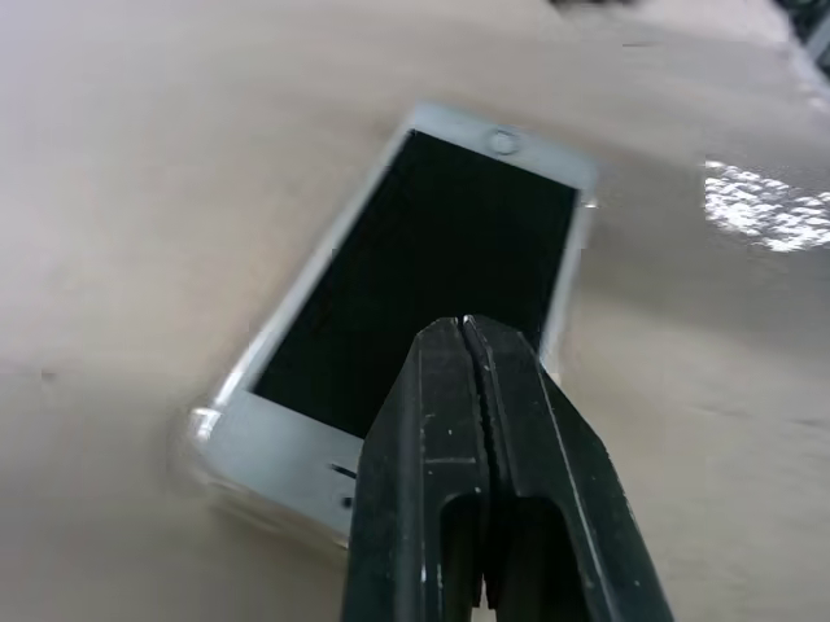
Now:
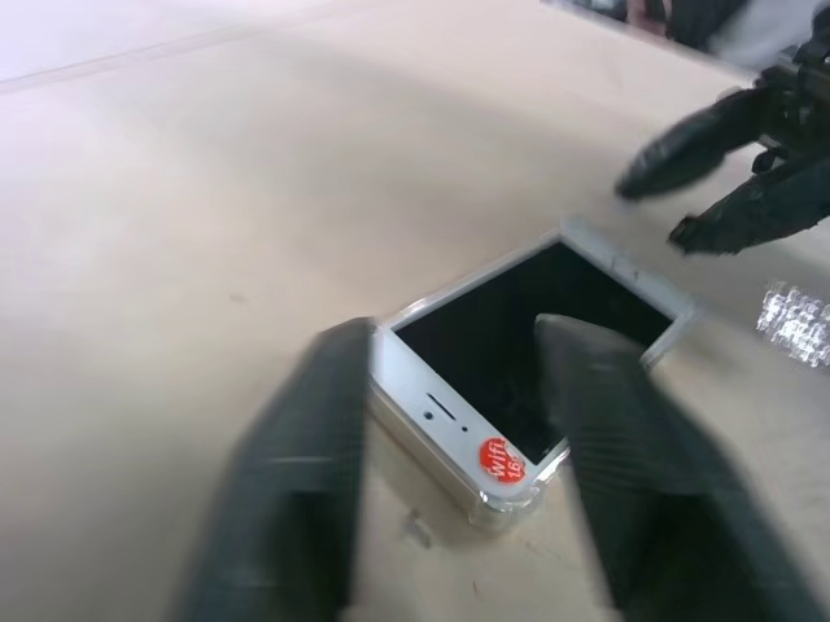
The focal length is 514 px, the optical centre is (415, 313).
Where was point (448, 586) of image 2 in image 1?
out of view
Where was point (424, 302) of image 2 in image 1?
moved
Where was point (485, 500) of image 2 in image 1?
hidden
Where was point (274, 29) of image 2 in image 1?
out of view
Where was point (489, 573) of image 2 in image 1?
out of view
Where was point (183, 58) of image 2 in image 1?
out of view
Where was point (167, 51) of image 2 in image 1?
out of view
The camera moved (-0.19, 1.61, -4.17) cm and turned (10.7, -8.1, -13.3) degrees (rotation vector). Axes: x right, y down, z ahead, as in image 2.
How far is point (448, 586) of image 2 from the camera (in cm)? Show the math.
Match in image 1: out of view, so can't triangulate
Depth by eye ≈ 9.7 cm
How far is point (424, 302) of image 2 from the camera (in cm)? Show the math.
Match in image 1: it moved, so can't triangulate
Depth by eye ≈ 15.2 cm
